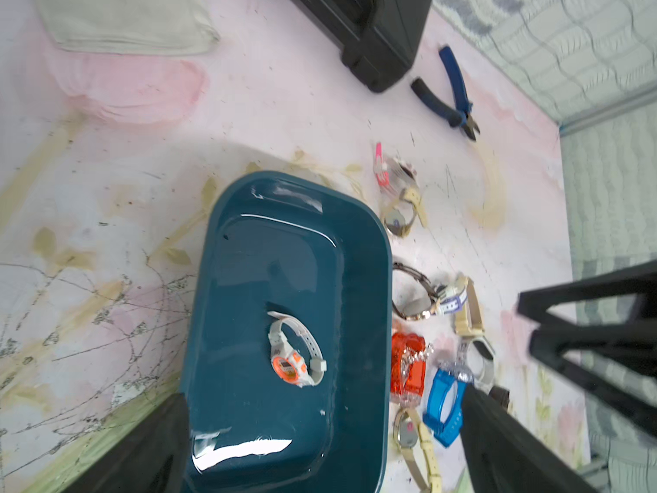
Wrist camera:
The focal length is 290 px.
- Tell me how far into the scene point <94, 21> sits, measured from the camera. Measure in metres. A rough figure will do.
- 0.22 m.
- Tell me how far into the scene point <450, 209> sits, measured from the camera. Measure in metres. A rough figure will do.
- 0.44 m.
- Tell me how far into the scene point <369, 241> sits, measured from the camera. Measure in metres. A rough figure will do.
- 0.28 m.
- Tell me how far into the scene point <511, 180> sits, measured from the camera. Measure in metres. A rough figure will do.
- 0.56 m.
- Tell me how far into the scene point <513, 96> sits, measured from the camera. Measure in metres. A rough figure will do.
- 0.62 m.
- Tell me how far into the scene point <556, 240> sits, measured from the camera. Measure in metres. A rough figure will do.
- 0.63 m.
